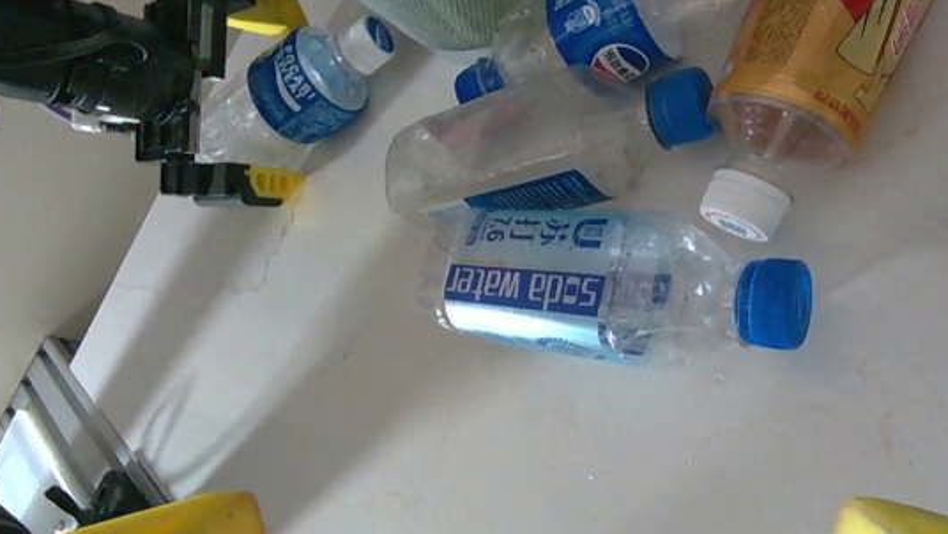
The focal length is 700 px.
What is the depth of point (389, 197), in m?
0.349
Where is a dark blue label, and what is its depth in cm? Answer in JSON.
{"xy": [598, 32], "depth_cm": 30.9}
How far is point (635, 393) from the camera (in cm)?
29.9
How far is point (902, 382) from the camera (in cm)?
24.4
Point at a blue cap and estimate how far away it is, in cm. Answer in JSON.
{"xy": [775, 285], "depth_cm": 23.6}
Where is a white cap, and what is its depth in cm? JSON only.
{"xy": [743, 202], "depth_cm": 25.6}
